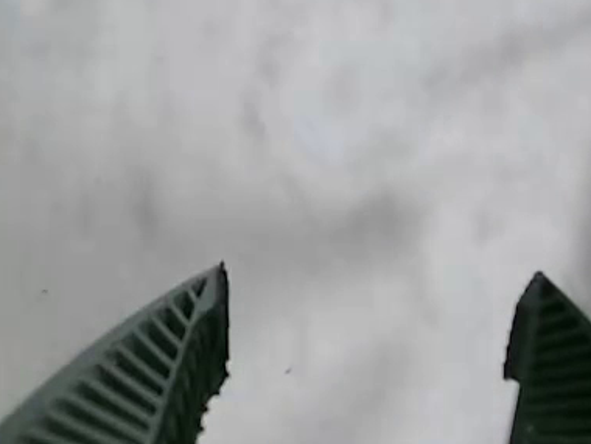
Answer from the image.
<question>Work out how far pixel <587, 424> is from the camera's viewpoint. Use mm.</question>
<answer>92 millimeters</answer>
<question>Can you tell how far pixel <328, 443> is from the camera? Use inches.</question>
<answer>5.7 inches</answer>
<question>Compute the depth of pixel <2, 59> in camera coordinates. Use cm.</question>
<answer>13.9 centimeters</answer>
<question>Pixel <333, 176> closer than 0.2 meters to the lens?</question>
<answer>yes</answer>
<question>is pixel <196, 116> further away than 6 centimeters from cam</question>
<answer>yes</answer>
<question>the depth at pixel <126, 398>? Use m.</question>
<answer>0.091 meters</answer>
